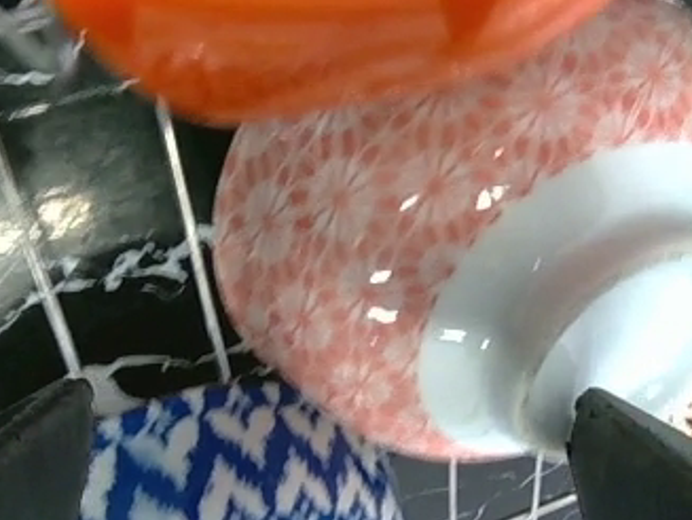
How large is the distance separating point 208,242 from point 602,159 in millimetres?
100

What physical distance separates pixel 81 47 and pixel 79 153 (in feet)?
0.073

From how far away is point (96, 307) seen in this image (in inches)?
7.66

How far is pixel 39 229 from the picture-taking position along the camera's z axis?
0.179m

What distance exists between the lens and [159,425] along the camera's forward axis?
17.3 cm

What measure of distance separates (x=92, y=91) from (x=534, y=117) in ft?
0.299

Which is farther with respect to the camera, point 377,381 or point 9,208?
point 9,208

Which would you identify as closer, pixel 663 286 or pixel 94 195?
pixel 663 286

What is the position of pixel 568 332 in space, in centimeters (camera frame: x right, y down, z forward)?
(3.5, 1.2, 13.1)

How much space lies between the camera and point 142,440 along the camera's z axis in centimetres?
16.9

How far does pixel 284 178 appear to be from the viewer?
0.468 ft

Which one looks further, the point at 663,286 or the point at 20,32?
the point at 20,32

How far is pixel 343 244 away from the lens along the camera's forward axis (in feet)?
0.446

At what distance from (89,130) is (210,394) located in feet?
0.205

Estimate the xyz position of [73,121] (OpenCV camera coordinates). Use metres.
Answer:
(-0.056, -0.028, 0.170)

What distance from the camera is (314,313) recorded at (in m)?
0.143

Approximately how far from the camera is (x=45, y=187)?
17.5 cm

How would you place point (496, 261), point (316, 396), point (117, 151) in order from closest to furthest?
point (496, 261), point (316, 396), point (117, 151)

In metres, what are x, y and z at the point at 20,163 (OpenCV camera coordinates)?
(-0.067, -0.020, 0.170)

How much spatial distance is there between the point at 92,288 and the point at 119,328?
0.014 metres

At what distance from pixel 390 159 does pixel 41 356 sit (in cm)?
11.0

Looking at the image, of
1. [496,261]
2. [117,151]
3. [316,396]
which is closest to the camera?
[496,261]

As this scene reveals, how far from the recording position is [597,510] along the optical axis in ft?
0.434
